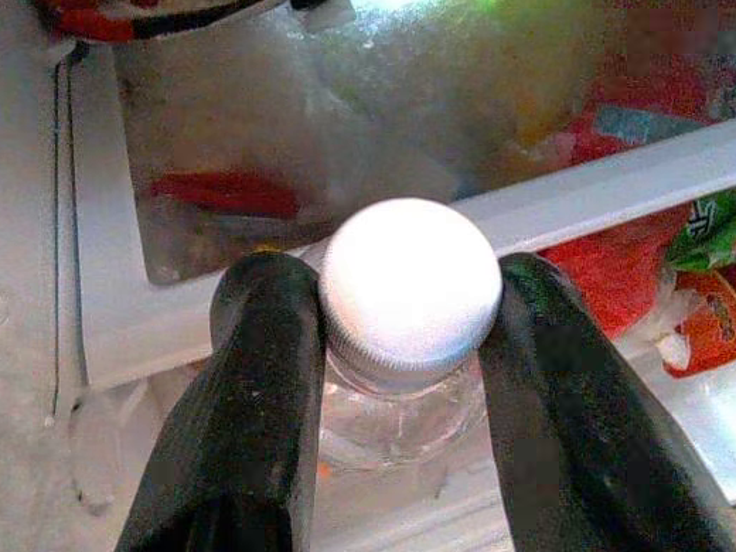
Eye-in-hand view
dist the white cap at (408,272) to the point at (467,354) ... 1.5 centimeters
